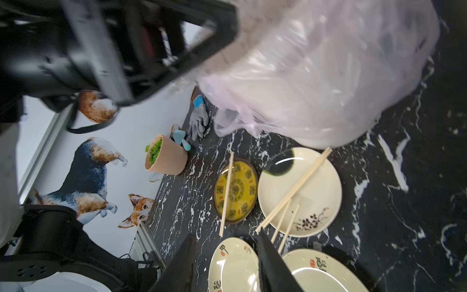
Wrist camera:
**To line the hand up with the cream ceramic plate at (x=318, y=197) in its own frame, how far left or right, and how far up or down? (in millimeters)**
The alignment correction needed for the cream ceramic plate at (x=318, y=197) in the gripper's own frame is 151 millimeters right and 106 millimeters down.

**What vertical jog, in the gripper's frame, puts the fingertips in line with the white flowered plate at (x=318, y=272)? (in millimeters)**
The gripper's vertical error to the white flowered plate at (x=318, y=272), expressed in its own frame, is 174 millimeters down.

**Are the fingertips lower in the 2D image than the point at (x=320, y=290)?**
No.

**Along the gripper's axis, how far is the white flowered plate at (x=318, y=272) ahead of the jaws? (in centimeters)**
In the gripper's forward direction, the gap from the tips to the white flowered plate at (x=318, y=272) measures 7.9 centimeters.

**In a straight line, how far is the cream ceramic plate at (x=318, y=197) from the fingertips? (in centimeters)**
From the fingertips, the distance to the cream ceramic plate at (x=318, y=197) comes to 24.0 centimeters.

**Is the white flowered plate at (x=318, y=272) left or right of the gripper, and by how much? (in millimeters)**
The sideways correction needed to align the end effector with the white flowered plate at (x=318, y=272) is 131 millimeters right.

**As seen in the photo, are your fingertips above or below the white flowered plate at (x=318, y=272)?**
In the photo, the fingertips are above the white flowered plate at (x=318, y=272).

